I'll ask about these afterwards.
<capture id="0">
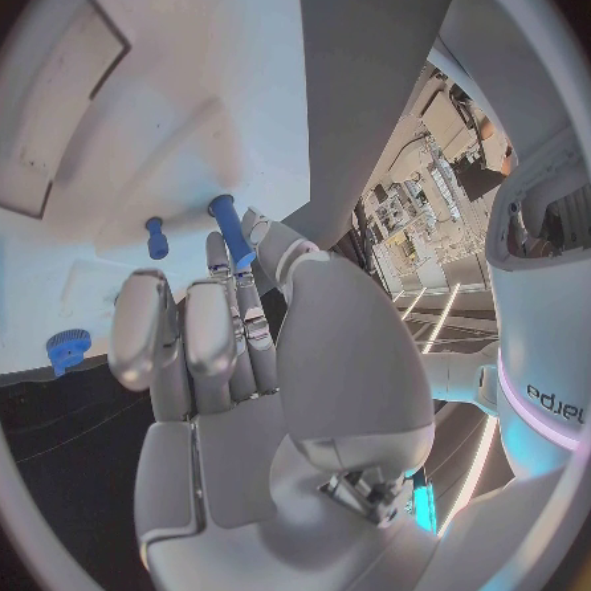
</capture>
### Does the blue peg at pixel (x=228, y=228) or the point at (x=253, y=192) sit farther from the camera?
The point at (x=253, y=192), I'd say.

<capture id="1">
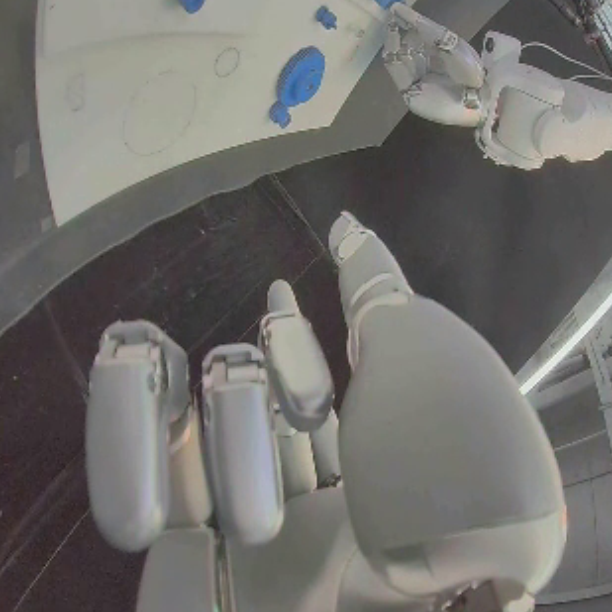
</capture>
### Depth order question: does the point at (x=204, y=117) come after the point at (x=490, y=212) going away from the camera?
no

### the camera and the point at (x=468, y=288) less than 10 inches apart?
no

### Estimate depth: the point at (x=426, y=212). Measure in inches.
Its depth is about 31.1 inches.

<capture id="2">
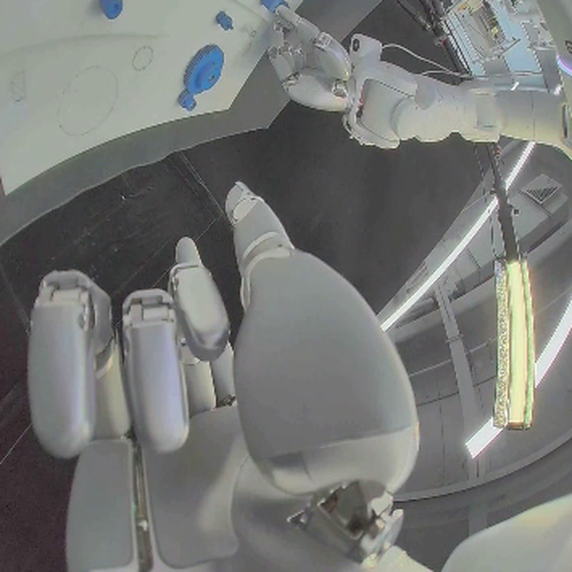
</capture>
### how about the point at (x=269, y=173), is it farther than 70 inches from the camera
no

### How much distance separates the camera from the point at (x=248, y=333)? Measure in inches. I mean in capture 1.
Its depth is about 31.2 inches.

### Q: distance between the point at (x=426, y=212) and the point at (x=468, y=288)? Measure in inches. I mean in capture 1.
approx 10.3 inches

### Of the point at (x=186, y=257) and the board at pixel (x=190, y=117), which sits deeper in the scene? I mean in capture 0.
I'd go with the point at (x=186, y=257).

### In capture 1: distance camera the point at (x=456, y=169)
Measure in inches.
Looks like 27.2 inches.

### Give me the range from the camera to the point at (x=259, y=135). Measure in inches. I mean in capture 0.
Somewhere near 3.8 inches.

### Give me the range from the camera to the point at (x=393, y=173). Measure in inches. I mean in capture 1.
Roughly 31.4 inches.

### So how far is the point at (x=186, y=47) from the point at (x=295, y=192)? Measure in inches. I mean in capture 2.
I'd say 28.8 inches.

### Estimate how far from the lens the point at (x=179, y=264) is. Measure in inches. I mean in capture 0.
That's 6.0 inches.

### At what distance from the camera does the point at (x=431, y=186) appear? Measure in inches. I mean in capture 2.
29.6 inches, roughly.

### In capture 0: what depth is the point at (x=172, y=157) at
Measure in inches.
That's 2.7 inches.

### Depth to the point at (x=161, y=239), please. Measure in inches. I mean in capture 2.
Depth: 28.6 inches.

